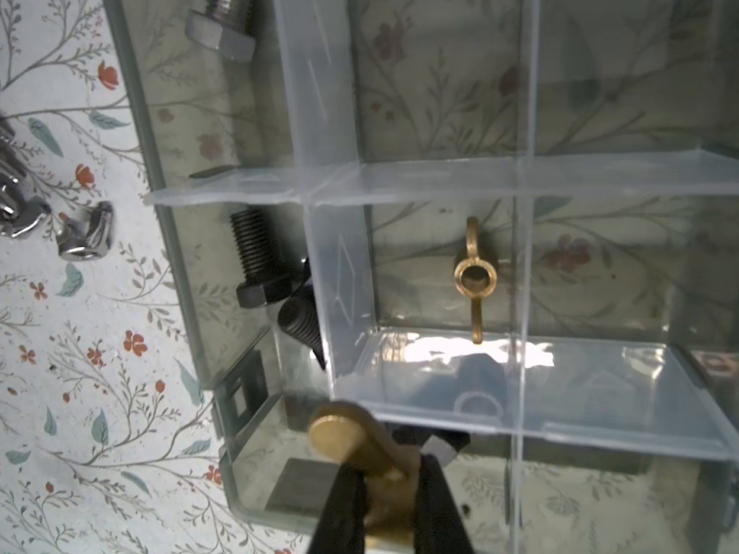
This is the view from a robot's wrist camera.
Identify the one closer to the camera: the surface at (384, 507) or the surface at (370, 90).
surface at (384, 507)
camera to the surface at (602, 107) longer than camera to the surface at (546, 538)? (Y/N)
N
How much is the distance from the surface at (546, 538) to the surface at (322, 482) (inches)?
4.2
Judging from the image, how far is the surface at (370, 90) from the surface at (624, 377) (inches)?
5.6
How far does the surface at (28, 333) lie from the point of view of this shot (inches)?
10.8
